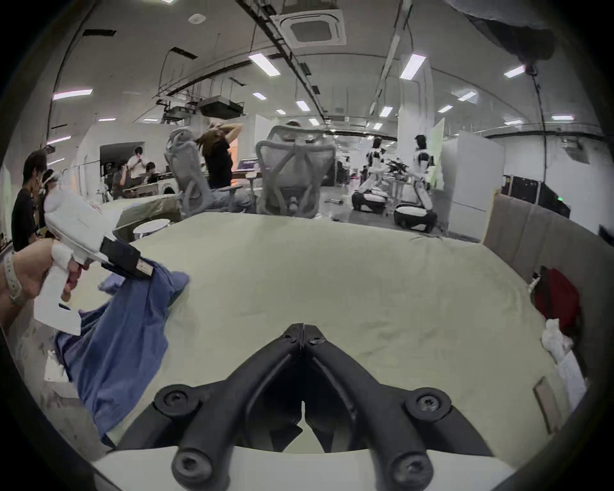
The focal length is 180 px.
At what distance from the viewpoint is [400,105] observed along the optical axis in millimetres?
4595

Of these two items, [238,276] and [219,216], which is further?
[219,216]

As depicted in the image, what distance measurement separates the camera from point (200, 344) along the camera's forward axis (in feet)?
0.890

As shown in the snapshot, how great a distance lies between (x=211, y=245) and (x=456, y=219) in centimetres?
332.2

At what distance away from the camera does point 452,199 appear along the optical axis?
7.385 feet

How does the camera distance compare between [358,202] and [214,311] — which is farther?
[358,202]

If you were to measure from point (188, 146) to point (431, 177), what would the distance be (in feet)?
11.355

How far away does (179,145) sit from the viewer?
1.013 metres

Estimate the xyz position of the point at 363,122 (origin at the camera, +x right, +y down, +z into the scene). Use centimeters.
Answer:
(236.2, -519.3, 632.1)

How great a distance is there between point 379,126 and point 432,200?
516.9 centimetres

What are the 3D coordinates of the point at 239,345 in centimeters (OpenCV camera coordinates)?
(-12.3, 18.2, 28.7)

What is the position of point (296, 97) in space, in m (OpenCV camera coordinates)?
(-0.399, -5.791, 5.608)

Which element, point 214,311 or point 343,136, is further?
point 343,136

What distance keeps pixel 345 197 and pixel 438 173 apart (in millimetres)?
2612

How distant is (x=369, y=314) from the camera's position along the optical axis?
377mm

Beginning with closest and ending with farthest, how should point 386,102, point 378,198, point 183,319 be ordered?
point 183,319
point 378,198
point 386,102

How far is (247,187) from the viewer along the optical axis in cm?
144.4

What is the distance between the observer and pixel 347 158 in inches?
268.66

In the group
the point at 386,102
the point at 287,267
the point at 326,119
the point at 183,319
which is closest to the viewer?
the point at 183,319

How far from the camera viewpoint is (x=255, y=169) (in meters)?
1.940

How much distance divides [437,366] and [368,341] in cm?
15.1

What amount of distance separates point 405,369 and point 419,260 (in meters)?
0.495

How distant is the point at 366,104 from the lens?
5845mm
